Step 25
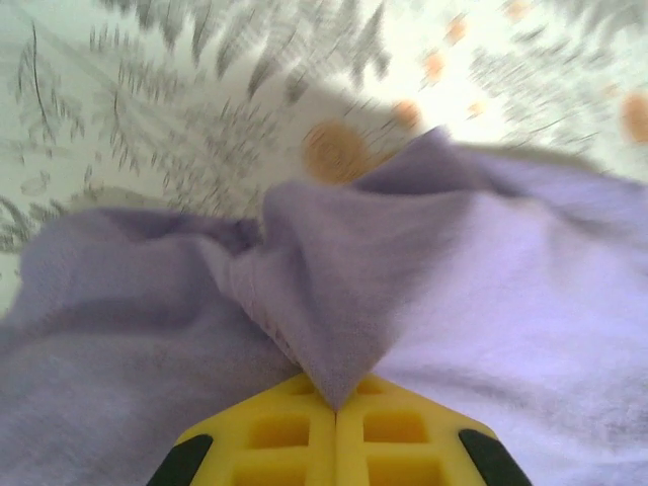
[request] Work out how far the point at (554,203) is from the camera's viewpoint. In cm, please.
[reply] The point at (554,203) sits about 25.0cm away.
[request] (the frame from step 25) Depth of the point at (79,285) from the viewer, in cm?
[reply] About 15.8cm from the camera.
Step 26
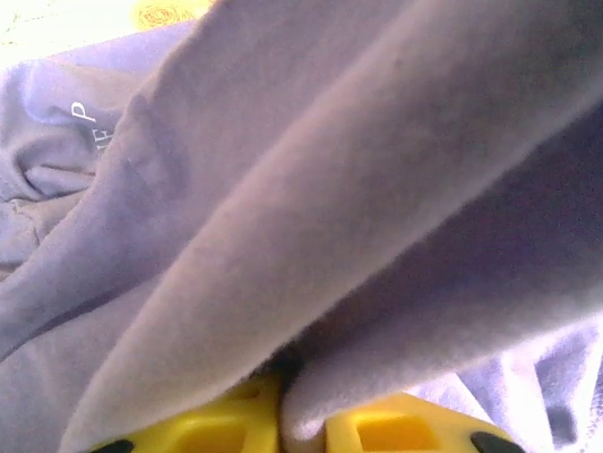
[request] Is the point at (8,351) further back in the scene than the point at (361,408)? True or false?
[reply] True.
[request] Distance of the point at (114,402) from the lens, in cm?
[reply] Roughly 6.4cm from the viewpoint.
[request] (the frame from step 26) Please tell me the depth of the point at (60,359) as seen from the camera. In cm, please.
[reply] That's 12.7cm.
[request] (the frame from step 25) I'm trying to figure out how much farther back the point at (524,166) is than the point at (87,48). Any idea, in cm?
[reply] 7.2cm.
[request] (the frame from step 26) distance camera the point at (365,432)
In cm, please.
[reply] Depth: 6.9cm.
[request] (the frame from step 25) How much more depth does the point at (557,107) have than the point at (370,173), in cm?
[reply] 8.0cm.
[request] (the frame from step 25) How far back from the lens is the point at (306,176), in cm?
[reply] The depth is 21.7cm.
